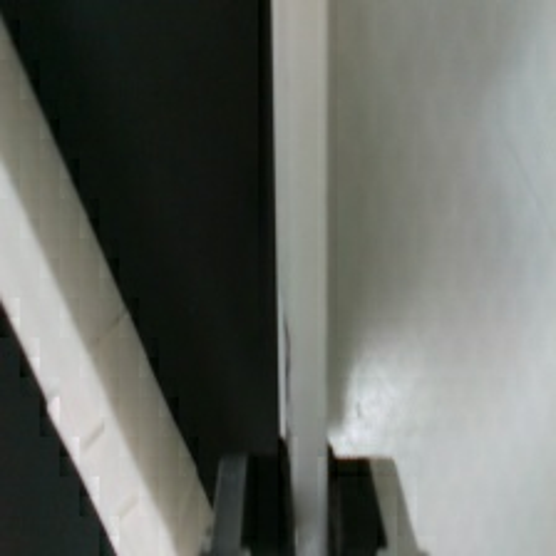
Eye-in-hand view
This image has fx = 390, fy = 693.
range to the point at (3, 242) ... 13.7 centimetres
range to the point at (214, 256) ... 15.9 centimetres
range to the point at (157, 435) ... 15.1 centimetres
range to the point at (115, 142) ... 15.6 centimetres
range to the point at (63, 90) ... 15.5 centimetres
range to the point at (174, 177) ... 15.6 centimetres
